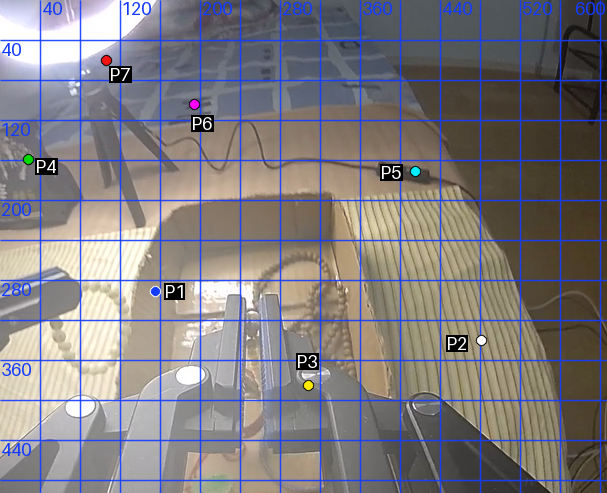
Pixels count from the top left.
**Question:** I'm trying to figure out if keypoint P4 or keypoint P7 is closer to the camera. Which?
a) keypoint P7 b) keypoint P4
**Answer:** b

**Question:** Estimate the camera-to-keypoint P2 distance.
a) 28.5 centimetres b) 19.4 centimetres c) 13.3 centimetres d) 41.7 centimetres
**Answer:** a

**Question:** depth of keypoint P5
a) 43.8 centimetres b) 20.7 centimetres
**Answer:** a

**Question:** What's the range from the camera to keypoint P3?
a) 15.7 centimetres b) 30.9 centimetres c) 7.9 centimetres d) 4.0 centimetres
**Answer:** c

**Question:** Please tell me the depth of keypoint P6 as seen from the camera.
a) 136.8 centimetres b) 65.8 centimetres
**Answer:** b

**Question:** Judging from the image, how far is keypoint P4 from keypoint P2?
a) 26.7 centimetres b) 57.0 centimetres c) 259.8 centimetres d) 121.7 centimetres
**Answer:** b

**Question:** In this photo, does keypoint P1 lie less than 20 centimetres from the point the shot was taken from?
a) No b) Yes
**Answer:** a

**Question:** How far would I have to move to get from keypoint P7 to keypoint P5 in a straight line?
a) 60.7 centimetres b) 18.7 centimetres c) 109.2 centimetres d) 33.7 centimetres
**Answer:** c

